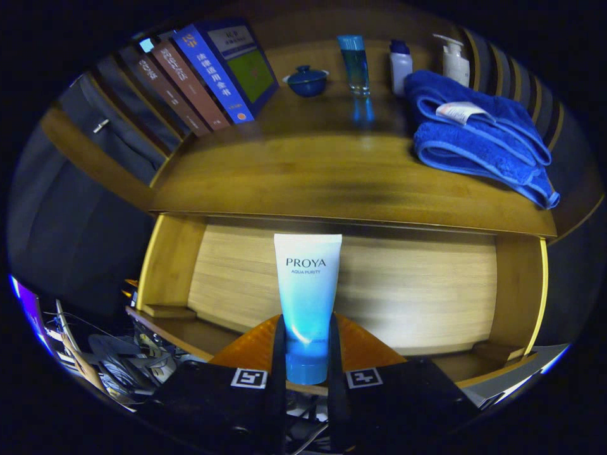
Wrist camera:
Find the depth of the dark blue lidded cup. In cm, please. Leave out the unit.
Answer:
23.5
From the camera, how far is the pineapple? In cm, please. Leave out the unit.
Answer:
pineapple not visible
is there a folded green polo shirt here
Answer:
no
